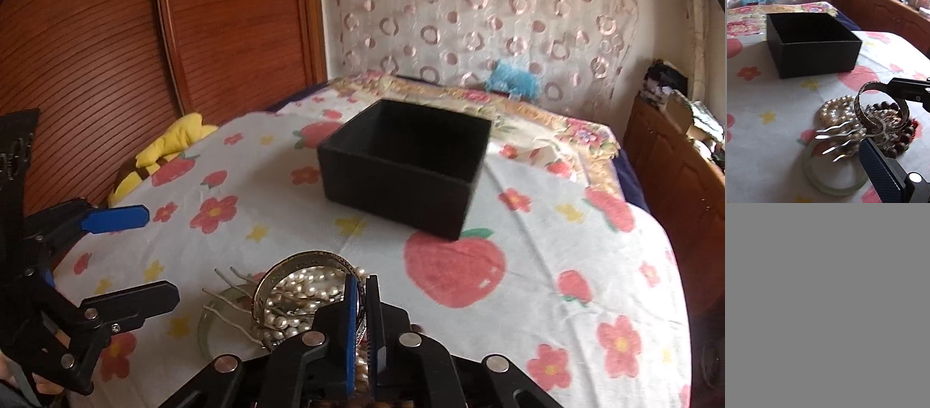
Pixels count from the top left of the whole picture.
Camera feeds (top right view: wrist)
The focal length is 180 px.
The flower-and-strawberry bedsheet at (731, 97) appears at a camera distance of 20.1 cm.
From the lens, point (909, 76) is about 33.3 cm away.
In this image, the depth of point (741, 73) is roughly 23.6 cm.
